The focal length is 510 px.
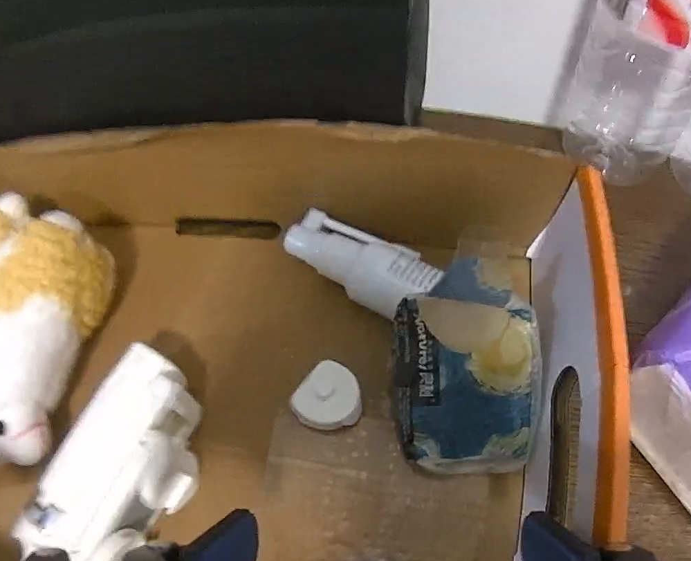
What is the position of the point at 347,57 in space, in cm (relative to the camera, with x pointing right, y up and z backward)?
(-0.1, 8.0, -17.1)

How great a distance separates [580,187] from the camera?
18.2cm

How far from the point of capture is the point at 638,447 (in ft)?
0.591

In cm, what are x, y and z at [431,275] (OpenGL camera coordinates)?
(3.4, 0.2, -20.4)

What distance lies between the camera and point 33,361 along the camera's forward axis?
0.184 metres

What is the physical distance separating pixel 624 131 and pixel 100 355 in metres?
0.318

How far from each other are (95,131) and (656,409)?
0.265 m

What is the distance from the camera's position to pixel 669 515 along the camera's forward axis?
167 millimetres

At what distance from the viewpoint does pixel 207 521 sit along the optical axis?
182 mm

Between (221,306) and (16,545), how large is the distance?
0.495 feet

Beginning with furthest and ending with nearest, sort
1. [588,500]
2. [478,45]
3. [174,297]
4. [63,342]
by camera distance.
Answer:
[478,45]
[174,297]
[63,342]
[588,500]

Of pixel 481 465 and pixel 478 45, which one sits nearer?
pixel 481 465

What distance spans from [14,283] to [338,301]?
145mm

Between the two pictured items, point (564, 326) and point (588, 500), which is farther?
point (564, 326)

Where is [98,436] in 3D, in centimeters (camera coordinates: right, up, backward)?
(-9.4, -5.4, -17.2)

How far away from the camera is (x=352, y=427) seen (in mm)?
198

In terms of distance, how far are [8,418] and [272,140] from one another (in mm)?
157

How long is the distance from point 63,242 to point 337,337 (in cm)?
12.8

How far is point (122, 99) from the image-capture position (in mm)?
201

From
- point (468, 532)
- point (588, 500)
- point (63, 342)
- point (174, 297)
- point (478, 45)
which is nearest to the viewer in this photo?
point (588, 500)

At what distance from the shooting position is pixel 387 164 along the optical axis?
0.206 m

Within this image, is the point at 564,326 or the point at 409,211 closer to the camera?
the point at 564,326

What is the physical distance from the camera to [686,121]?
10.07 inches
